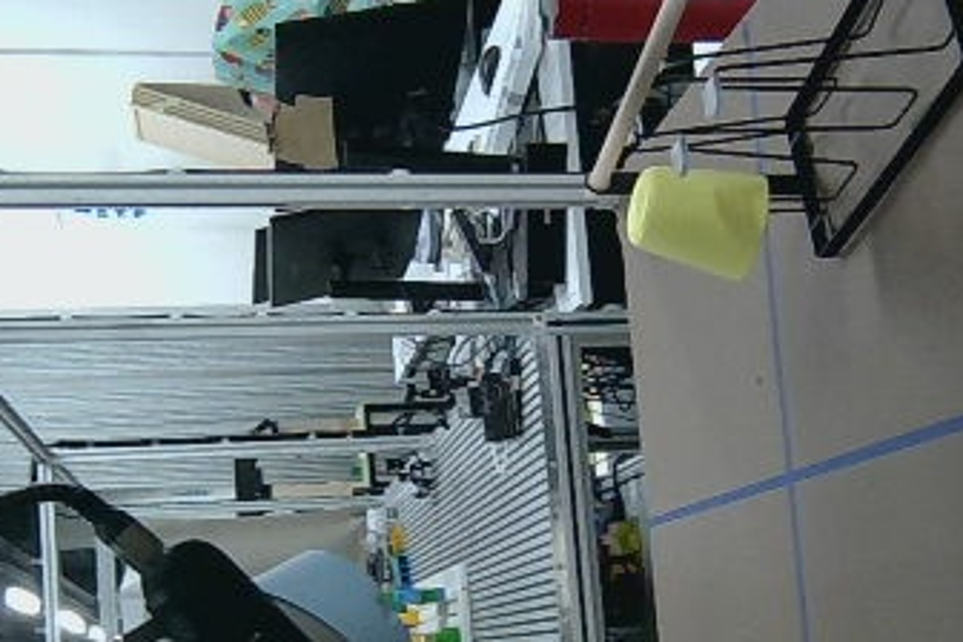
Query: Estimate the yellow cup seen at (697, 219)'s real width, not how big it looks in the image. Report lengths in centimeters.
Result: Approximately 6.6 centimeters
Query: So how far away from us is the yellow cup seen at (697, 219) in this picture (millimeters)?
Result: Approximately 915 millimeters
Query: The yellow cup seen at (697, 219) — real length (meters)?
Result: Approximately 0.094 meters
